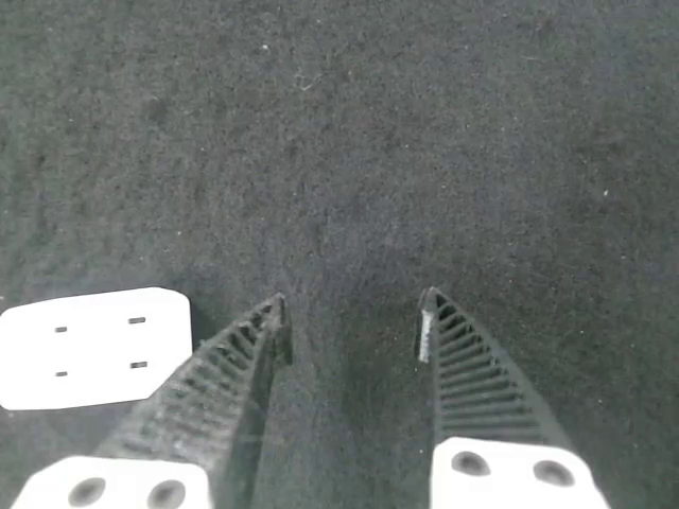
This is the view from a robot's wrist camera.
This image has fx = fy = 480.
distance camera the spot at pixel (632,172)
16 centimeters
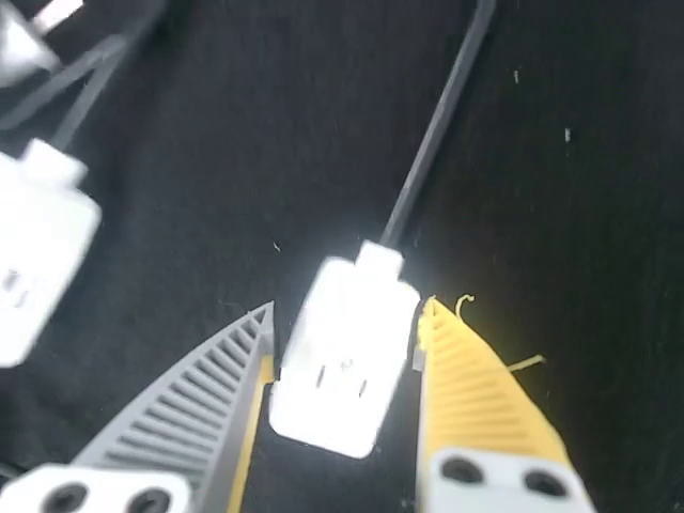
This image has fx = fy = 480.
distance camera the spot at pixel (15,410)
14 centimeters
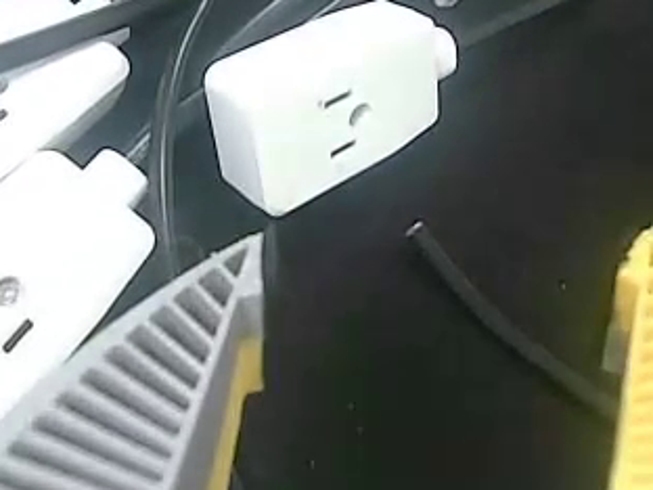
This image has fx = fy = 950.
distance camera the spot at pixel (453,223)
22 centimeters
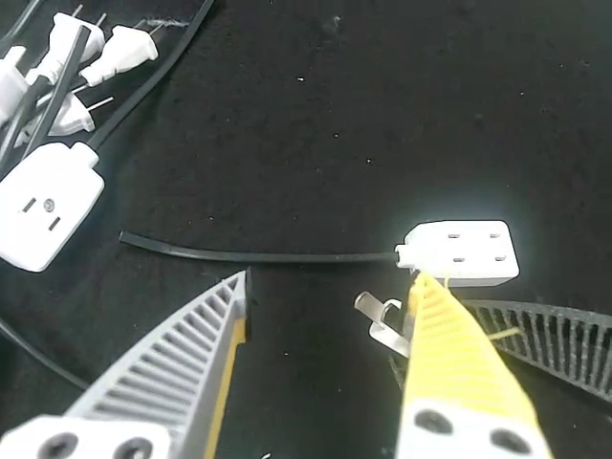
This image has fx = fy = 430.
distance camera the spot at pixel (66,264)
19 centimeters
